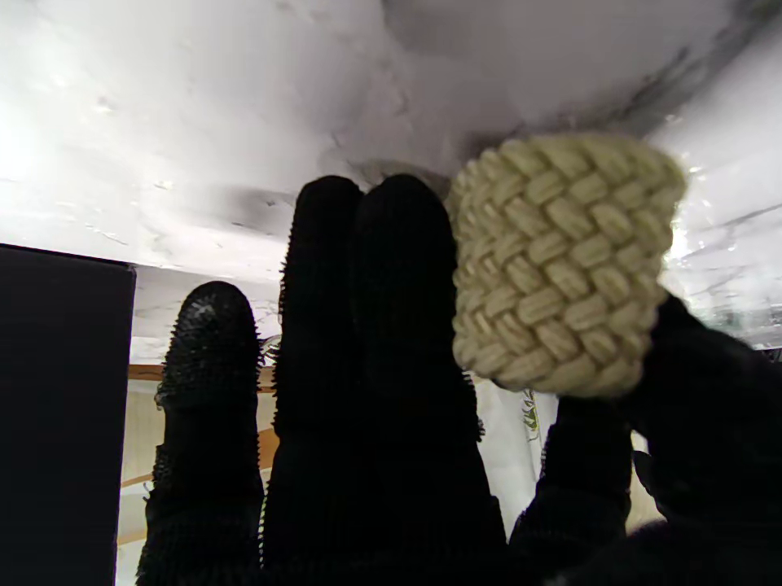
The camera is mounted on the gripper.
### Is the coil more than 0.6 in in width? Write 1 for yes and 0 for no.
1

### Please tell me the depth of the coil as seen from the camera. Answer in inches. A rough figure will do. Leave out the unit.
3

